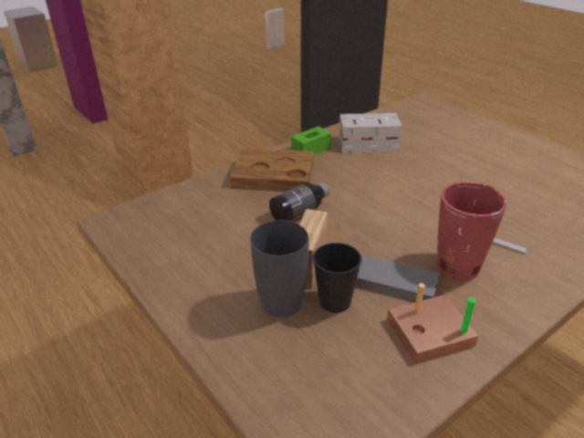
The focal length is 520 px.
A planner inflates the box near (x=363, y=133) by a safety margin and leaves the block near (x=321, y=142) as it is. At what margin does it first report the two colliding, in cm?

roughly 2.3 centimetres

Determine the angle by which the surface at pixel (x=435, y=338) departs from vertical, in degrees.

roughly 90°

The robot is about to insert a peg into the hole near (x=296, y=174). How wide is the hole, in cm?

roughly 4.2 centimetres

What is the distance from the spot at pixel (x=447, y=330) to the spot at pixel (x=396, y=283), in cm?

roughly 11.8 centimetres

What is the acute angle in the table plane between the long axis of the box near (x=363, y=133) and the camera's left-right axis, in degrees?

roughly 2°

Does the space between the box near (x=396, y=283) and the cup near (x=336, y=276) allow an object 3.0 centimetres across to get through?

nope

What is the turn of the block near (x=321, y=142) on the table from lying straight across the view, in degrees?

roughly 38°

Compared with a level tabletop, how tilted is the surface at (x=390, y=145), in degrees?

roughly 90°

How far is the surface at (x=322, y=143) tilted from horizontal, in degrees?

roughly 90°

